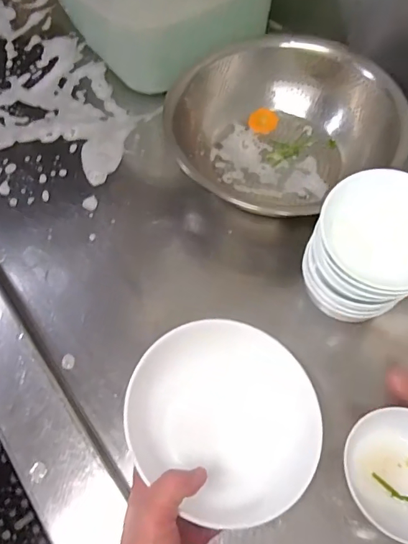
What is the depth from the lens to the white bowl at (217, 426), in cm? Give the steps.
Edge pixels: (222, 319), (222, 530)
Actual size across the line of sight ≈ 19.8 cm
Size in the image = 530 - 319 = 211 px
Focal length ≈ 470 px
Depth = focal length * actual size / size in the image = 470 * 19.8 / 211 = 44.1 cm
